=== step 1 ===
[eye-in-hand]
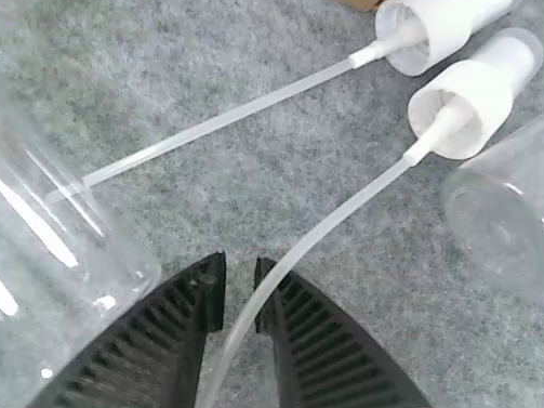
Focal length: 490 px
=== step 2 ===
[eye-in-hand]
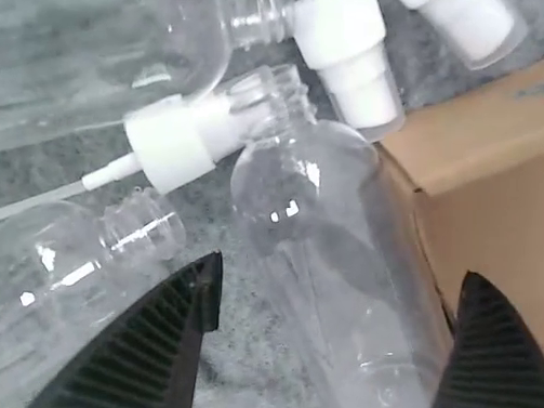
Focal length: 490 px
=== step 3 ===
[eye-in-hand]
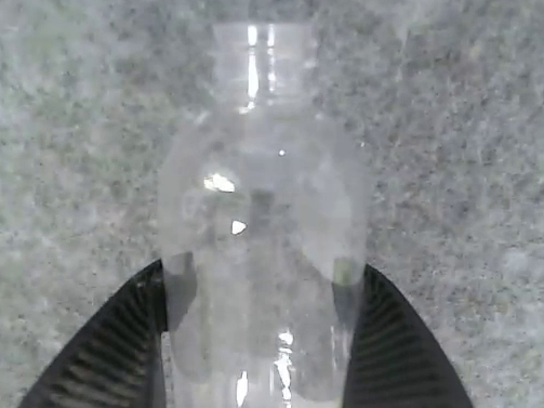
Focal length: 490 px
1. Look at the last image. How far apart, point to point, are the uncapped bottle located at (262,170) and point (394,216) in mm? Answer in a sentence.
The direct distance between the uncapped bottle located at (262,170) and point (394,216) works out to 46 millimetres.
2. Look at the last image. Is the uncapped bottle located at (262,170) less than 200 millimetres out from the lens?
yes
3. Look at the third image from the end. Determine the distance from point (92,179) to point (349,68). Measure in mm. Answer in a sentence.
The vector from point (92,179) to point (349,68) has a length of 90 millimetres.
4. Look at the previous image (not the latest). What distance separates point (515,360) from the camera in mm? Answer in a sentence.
The camera sees point (515,360) at a depth of 111 millimetres.
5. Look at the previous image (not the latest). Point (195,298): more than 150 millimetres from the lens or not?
no
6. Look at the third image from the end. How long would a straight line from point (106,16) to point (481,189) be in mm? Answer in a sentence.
Point (106,16) and point (481,189) are 129 millimetres apart.
